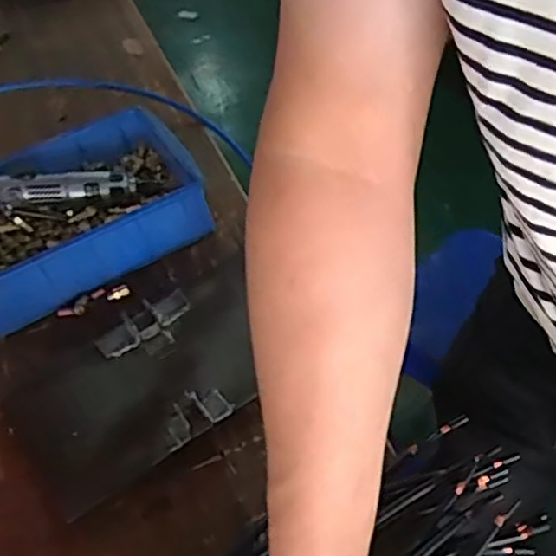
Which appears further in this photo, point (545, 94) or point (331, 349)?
point (331, 349)

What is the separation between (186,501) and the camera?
2.111 feet

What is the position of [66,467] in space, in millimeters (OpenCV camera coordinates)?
(-186, 171, 655)

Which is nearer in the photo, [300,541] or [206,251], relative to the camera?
[300,541]

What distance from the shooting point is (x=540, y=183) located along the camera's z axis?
31.3 centimetres

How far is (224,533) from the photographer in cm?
60.6

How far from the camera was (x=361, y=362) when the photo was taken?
0.374 metres

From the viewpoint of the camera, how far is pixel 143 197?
86.9cm

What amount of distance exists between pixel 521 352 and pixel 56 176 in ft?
1.834

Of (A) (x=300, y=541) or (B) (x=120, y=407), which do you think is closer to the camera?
(A) (x=300, y=541)

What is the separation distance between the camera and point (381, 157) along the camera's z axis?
1.168ft

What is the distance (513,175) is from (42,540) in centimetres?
52.8

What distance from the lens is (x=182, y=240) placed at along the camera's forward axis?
2.768 ft

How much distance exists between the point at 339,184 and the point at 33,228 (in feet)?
1.985

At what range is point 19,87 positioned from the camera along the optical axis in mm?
1013

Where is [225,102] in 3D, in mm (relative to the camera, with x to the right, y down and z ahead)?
(-164, -589, 2388)

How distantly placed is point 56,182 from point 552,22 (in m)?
0.693

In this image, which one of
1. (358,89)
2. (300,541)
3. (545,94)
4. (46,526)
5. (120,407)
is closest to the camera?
(545,94)

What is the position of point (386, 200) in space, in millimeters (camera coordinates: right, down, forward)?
(60, -42, 371)

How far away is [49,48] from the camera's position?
4.164ft

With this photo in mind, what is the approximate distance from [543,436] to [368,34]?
439 mm

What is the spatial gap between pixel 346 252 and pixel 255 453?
0.345 m

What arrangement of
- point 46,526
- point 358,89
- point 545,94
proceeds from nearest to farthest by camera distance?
point 545,94, point 358,89, point 46,526
